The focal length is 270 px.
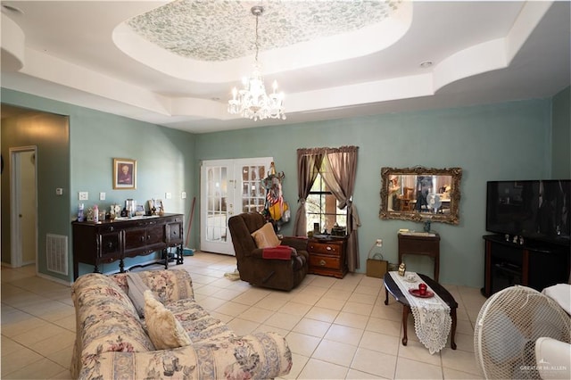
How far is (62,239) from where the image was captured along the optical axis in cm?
409

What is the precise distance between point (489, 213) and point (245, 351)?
3.95m

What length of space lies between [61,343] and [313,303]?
264 centimetres

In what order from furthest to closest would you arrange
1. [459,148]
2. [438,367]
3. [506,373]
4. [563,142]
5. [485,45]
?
[459,148] → [563,142] → [485,45] → [438,367] → [506,373]

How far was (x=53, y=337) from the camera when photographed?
2695 millimetres

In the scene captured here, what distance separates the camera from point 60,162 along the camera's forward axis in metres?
4.09

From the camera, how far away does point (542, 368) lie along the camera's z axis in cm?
142

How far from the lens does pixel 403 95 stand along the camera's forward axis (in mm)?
3654

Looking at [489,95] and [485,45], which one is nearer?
[485,45]

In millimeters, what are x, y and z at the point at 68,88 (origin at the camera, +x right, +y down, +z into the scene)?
(-2658, -1239, 3355)

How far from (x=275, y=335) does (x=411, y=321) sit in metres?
2.25

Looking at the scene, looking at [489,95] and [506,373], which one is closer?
[506,373]

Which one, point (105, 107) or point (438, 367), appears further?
point (105, 107)

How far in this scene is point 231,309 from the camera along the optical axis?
10.9 feet

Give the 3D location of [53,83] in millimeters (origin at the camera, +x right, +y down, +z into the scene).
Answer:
(-2698, -1242, 3195)

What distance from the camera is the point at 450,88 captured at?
130 inches

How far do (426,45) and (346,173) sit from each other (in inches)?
88.7

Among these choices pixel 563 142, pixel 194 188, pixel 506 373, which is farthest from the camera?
pixel 194 188

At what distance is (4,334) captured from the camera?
2.75 meters

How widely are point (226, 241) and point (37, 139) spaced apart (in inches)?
144

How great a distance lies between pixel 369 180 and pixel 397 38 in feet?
7.62

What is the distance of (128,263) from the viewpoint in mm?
4766

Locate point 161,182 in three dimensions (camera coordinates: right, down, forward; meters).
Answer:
(-2.46, -0.15, 5.41)
